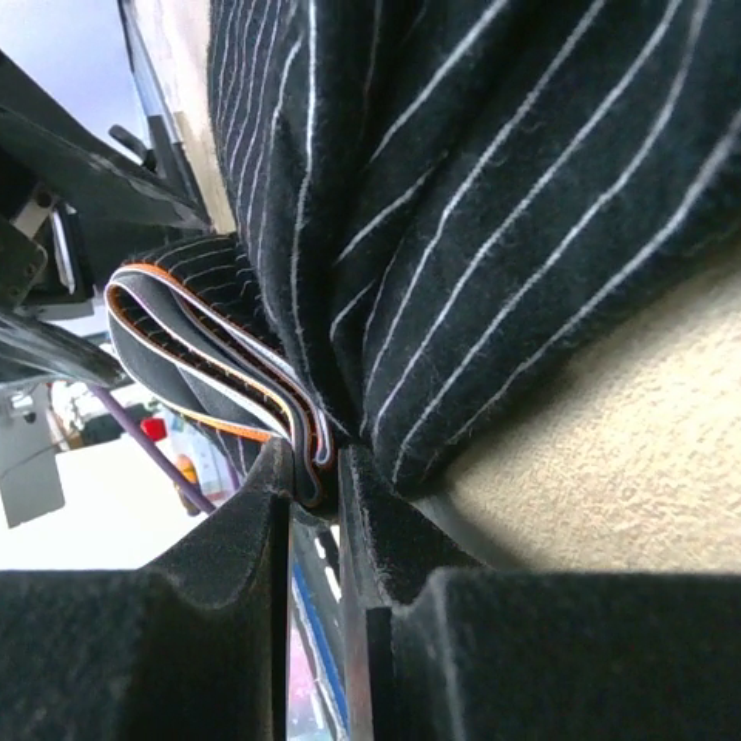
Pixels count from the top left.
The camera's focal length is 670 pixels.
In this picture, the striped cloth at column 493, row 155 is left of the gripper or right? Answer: right
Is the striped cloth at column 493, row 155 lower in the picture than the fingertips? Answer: no
